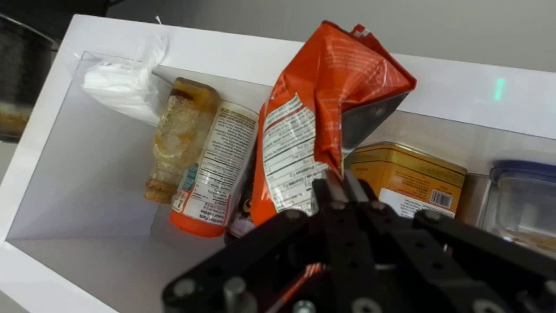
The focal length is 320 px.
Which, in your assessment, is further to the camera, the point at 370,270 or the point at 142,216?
the point at 142,216

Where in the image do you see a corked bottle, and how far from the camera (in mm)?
(178, 134), 301 mm

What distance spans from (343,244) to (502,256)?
0.165 ft

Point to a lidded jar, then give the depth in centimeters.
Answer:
[213, 170], 32.5 centimeters

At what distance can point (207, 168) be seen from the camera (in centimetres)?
32.5

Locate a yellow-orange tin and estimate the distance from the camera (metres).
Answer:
(412, 174), 0.291 metres

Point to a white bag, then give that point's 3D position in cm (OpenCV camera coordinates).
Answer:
(121, 89), at (-15.3, -6.6, 30.9)

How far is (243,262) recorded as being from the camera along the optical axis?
9.4 cm

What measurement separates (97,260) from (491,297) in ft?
1.19

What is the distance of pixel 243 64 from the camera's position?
0.847 ft

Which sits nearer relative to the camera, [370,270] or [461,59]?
[370,270]

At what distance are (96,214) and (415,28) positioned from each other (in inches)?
19.28

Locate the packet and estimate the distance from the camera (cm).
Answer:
(286, 148), 18.3 cm

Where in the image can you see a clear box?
[527, 200]

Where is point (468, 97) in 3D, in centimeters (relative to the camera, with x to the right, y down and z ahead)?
(11.7, -3.7, 19.6)

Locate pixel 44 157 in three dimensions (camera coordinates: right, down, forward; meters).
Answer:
(-0.246, 0.001, 0.334)

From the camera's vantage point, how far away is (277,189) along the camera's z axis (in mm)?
183

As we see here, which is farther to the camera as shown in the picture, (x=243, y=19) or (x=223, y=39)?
(x=243, y=19)

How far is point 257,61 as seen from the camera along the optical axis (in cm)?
25.4

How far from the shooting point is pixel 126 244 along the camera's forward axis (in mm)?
415

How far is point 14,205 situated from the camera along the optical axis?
0.33 m

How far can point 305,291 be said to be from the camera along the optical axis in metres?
0.09

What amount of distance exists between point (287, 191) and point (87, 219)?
12.81 inches
